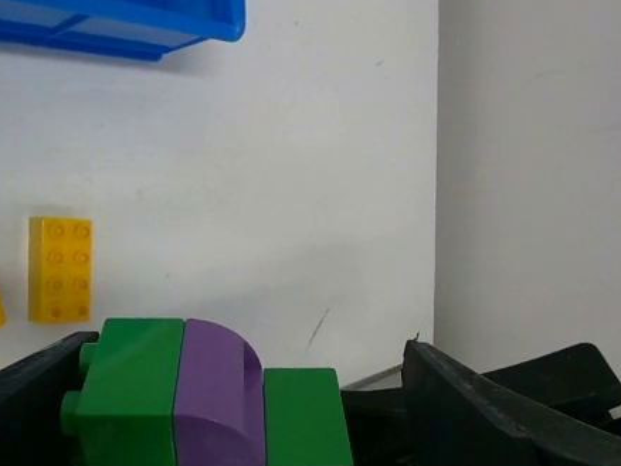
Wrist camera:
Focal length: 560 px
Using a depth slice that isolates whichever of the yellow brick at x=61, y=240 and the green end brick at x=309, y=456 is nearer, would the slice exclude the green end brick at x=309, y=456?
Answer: no
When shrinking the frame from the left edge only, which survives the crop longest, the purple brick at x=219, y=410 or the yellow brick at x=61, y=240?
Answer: the purple brick
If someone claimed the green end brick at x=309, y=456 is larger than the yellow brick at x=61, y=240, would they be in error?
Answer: yes
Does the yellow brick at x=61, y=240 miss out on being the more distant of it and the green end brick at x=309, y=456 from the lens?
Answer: no
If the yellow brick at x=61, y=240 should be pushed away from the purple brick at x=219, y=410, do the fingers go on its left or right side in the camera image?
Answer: right
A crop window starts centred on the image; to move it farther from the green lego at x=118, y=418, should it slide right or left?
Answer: right
